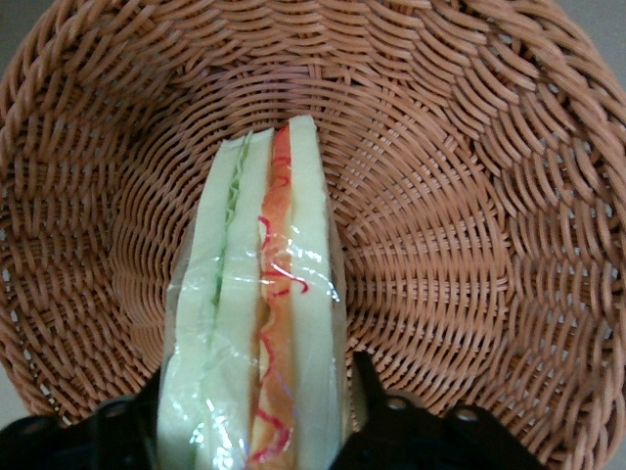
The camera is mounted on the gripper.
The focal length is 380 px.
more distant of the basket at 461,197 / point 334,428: basket at 461,197
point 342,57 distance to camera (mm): 170
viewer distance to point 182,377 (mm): 107
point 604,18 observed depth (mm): 162
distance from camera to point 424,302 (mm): 190
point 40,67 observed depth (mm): 157
